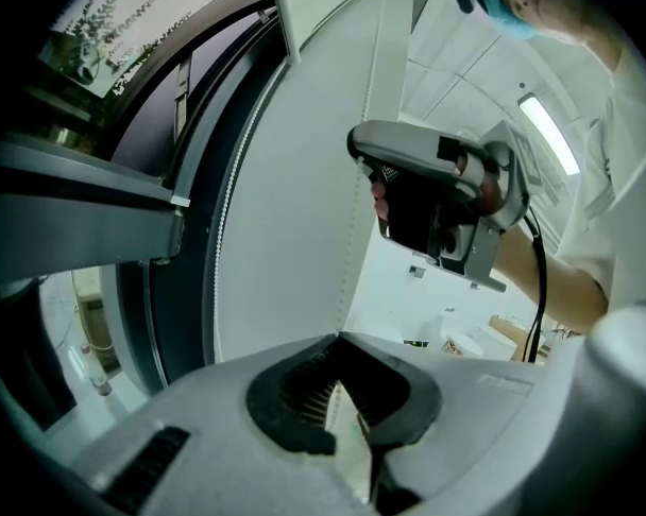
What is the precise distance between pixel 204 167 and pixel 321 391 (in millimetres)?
297

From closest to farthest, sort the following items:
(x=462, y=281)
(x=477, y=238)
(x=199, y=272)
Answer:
1. (x=477, y=238)
2. (x=199, y=272)
3. (x=462, y=281)

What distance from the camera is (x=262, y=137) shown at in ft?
0.722

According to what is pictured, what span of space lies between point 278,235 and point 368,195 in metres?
0.149

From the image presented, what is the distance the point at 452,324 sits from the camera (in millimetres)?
1620

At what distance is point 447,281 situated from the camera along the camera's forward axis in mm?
1622

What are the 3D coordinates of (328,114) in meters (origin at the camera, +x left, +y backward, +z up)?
(-0.008, -0.214, 0.240)

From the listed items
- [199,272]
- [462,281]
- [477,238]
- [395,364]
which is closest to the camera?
[395,364]

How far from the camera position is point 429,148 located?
80 mm

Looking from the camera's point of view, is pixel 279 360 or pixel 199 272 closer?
pixel 279 360

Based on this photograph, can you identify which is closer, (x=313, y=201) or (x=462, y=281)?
(x=313, y=201)

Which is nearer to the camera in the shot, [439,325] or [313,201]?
[313,201]

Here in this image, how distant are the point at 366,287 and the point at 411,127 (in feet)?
5.557

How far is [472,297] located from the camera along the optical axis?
62.83 inches

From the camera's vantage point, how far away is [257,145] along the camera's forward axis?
0.222m

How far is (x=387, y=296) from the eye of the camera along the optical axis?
1.679 metres

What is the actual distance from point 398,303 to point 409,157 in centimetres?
187.8

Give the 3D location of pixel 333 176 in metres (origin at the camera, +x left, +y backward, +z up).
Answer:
(-0.015, -0.226, 0.122)

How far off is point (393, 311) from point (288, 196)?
1.833m

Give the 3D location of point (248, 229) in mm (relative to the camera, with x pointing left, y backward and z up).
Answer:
(118, -239, 45)

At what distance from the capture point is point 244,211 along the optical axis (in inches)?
9.23

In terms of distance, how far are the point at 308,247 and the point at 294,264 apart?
0.034 m

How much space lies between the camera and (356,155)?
0.108 meters
